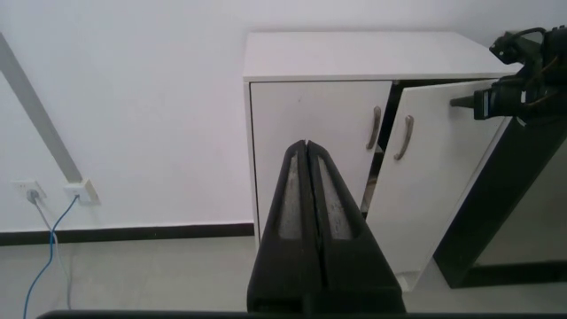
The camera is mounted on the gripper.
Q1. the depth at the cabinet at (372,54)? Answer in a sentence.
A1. The cabinet at (372,54) appears at a camera distance of 46.7 cm.

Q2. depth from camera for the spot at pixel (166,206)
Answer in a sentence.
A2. The spot at pixel (166,206) appears at a camera distance of 85.4 cm.

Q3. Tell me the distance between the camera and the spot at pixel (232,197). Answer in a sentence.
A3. The distance between the lens and the spot at pixel (232,197) is 84.9 cm.

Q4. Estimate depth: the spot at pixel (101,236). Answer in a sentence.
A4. Along the camera's viewing axis, the spot at pixel (101,236) is 90.1 cm out.

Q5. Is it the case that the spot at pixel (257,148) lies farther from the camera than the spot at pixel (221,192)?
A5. no

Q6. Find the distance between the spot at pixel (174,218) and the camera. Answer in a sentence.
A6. The spot at pixel (174,218) appears at a camera distance of 88.4 cm.

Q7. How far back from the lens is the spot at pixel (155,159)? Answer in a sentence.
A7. The distance between the lens and the spot at pixel (155,159) is 74.7 cm.

